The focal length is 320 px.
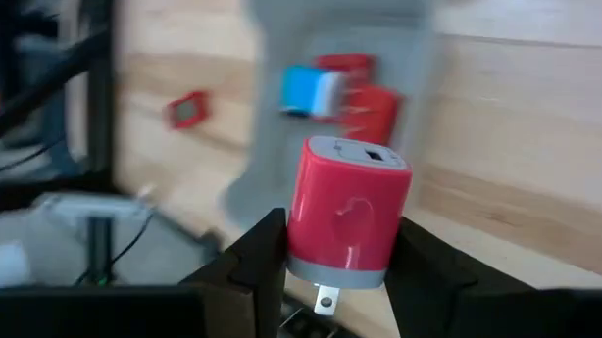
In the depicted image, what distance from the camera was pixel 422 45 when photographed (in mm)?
235

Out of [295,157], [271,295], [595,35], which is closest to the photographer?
[271,295]

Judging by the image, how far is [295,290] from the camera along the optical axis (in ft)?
1.124

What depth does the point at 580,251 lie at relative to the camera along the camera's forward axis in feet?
0.664

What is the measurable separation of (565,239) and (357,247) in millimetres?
204

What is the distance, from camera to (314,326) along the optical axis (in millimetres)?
309

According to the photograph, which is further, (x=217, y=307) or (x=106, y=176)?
(x=106, y=176)

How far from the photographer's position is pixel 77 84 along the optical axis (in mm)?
541

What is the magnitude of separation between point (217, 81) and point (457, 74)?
258 millimetres

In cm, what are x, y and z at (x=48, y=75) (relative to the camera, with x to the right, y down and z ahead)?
(-34.9, -12.9, 43.8)

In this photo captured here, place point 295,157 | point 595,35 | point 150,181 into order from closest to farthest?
point 595,35 < point 295,157 < point 150,181

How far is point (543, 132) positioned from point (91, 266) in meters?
0.723

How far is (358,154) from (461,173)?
18.3 cm

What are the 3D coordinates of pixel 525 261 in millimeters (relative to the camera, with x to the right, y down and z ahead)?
(158, 65, 220)

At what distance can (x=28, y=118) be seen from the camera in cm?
42.7

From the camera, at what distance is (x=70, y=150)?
2.040 feet

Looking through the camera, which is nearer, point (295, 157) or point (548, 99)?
point (548, 99)

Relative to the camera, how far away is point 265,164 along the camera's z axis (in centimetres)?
29.9

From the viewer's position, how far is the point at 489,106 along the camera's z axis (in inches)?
8.70

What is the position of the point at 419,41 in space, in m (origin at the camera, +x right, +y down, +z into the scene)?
(0.088, -0.095, 0.235)

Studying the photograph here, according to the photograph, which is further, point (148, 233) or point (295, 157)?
point (148, 233)

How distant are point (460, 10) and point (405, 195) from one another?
8.04 inches

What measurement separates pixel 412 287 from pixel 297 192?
0.121ft
